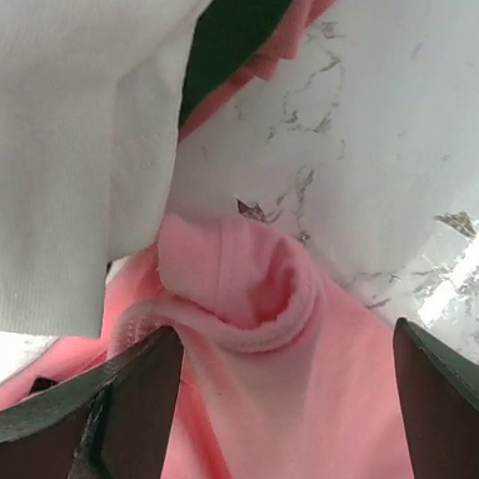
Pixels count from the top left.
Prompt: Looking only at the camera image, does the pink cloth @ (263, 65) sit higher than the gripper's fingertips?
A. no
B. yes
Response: B

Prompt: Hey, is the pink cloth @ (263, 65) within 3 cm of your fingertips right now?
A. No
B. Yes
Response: A

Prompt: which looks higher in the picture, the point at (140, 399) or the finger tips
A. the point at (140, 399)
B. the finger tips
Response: B

